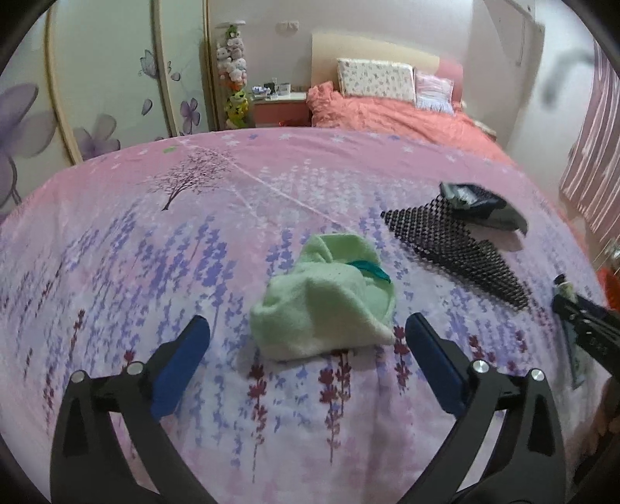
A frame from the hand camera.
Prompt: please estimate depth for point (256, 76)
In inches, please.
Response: 61.5 inches

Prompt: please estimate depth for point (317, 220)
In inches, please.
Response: 7.6 inches

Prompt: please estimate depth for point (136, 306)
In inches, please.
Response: 5.2 inches

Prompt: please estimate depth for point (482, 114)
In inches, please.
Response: 68.7 inches

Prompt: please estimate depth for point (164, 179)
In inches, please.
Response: 9.5 inches

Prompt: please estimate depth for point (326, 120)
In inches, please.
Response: 45.0 inches

